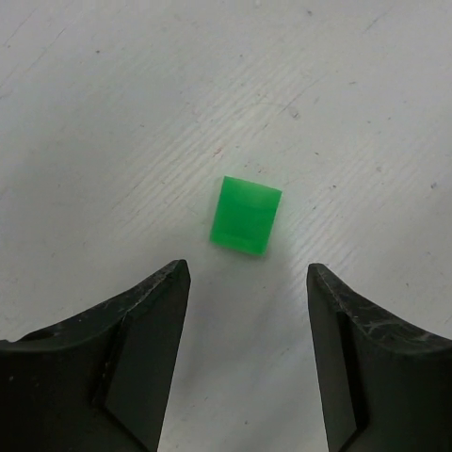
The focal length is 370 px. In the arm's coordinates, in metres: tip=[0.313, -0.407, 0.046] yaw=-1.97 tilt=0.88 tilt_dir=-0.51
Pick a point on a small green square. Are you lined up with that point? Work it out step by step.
Small green square: pixel (244, 218)
Where the gripper would land if it went straight down: (241, 264)
Gap right in the image ≈ 0.001 m
Gap up in the image ≈ 0.021 m
Image right, in the arm's axes = (cos(yaw), sin(yaw)) = (cos(-1.97), sin(-1.97)) = (-0.389, -0.921)
Image up, in the arm's axes = (-sin(yaw), cos(yaw)) = (0.921, -0.389)
Move = gap right * image right + gap up * image up = 0.001 * (-0.389, -0.921) + 0.021 * (0.921, -0.389) = (0.019, -0.009) m
New position = tip + move = (0.313, -0.407) + (0.019, -0.009) = (0.332, -0.416) m
Distance to move = sqrt(0.019^2 + (-0.009)^2) = 0.021 m
Lined up (within 0.02 m)? 0.021 >= 0.02, so no
